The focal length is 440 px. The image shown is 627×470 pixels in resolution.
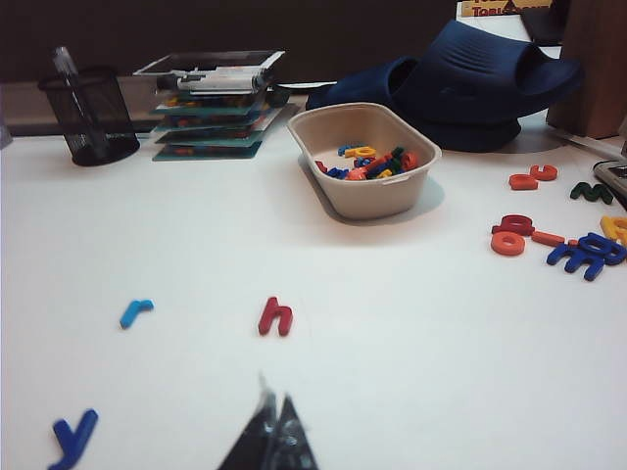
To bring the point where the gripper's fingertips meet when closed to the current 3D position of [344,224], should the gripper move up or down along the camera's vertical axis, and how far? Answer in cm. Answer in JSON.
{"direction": "up", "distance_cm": 4.5}

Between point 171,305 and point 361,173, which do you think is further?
point 361,173

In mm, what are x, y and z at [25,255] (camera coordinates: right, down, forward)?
(-263, 19, 401)

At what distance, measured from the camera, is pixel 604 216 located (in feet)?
1.193

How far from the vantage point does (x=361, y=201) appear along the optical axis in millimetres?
376

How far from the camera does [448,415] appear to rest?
0.778 ft

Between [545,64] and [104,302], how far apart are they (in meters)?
0.487

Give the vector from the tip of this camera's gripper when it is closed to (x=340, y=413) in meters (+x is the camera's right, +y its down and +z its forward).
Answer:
(0.021, 0.061, 0.147)

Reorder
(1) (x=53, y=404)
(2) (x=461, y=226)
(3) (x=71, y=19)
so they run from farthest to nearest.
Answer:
(3) (x=71, y=19) > (2) (x=461, y=226) > (1) (x=53, y=404)

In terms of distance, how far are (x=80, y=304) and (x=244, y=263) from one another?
0.410ft

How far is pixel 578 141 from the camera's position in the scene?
47.6cm

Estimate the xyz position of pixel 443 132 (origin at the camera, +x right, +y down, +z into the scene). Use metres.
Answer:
(0.137, -0.112, 0.493)

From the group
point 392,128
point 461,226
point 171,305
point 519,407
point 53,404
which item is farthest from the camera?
point 392,128

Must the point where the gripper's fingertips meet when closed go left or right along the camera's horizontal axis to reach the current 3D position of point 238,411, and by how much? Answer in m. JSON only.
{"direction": "left", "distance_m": 0.036}

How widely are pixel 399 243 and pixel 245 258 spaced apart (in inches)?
5.03

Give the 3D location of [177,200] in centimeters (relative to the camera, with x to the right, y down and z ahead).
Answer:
(-14.6, -3.4, 46.1)

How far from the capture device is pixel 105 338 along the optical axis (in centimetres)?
30.6

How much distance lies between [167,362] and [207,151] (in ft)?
1.082

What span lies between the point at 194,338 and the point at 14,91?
2.186 ft

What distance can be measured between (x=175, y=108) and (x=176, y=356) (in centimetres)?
38.2

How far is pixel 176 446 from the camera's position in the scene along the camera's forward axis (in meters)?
0.235

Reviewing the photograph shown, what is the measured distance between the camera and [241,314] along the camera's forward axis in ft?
1.031

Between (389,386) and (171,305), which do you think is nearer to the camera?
(389,386)

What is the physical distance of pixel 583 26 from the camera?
0.452 metres

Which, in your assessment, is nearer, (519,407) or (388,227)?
(519,407)

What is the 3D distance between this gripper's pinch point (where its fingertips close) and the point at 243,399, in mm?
174

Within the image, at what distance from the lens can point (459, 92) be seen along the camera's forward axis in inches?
18.08
